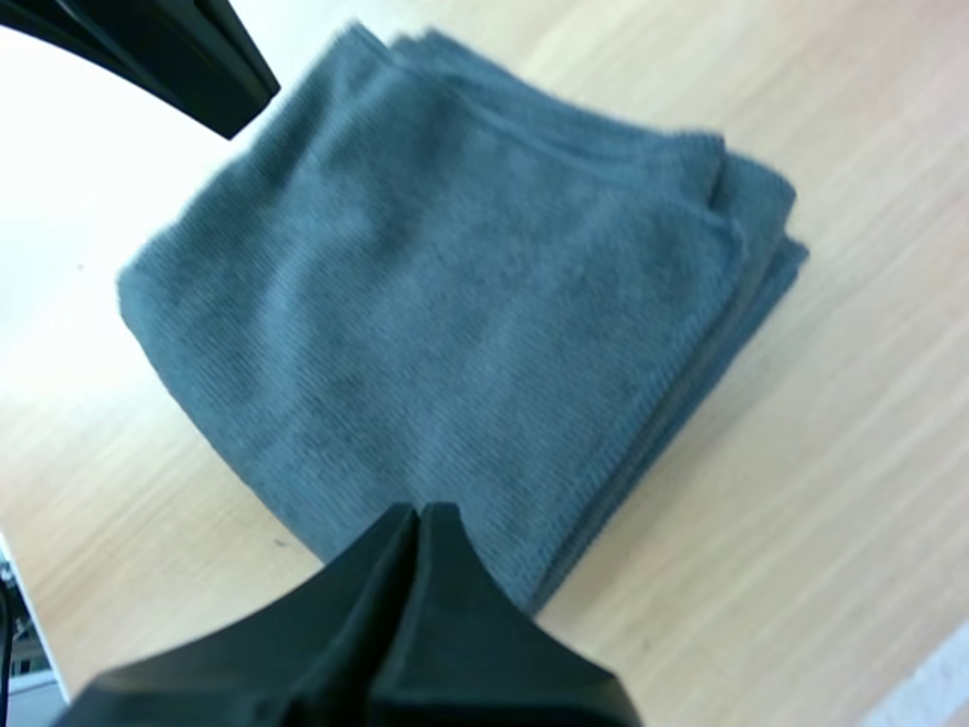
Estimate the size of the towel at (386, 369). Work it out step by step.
Physical size ~ 17.4 cm
Edge pixels: (276, 512), (586, 111)
Size in pixels = sqrt((586 - 276)**2 + (512 - 111)**2) = 507 px
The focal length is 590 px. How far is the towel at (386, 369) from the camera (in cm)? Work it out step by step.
Depth = focal length * physical size / size in pixels = 590 * 17.4 / 507 = 20.2 cm
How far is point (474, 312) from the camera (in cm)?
19.5
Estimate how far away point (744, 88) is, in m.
0.200
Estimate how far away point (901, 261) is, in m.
0.173
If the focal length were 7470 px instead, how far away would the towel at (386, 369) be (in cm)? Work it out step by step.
Depth = focal length * physical size / size in pixels = 7470 * 17.4 / 507 = 256.4 cm
